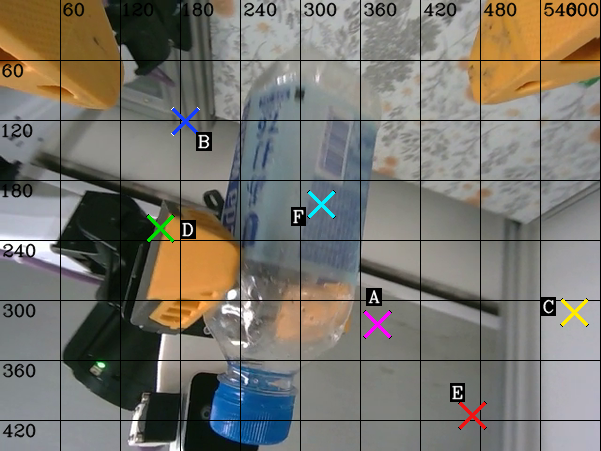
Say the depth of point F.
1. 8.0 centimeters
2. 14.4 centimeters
2. 14.4 centimeters

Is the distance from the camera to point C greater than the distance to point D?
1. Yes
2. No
1. Yes

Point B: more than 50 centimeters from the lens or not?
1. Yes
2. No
1. Yes

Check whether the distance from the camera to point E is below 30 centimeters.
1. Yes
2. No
2. No

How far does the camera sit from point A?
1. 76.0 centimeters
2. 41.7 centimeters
1. 76.0 centimeters

